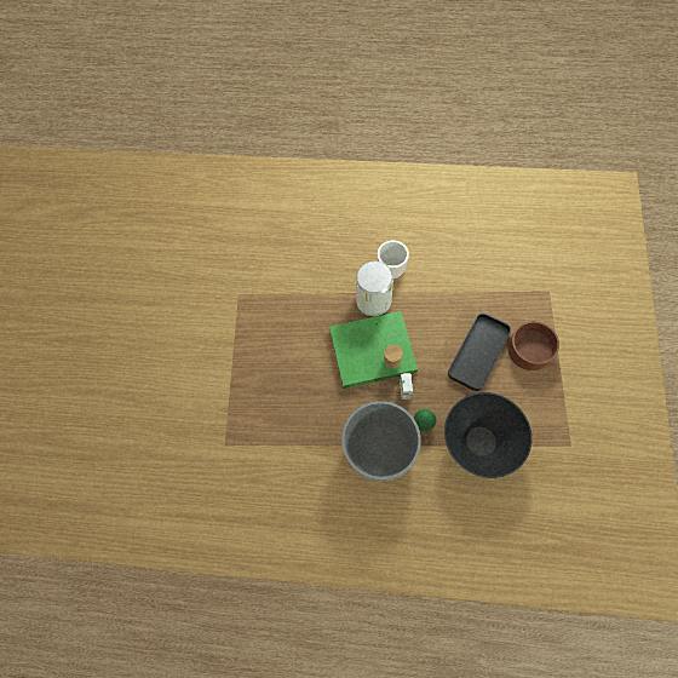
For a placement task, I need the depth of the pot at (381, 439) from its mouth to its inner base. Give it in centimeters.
8.0
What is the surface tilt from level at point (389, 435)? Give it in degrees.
0
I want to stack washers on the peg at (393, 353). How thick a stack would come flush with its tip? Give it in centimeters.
3.8
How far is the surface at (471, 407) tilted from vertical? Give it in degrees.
35
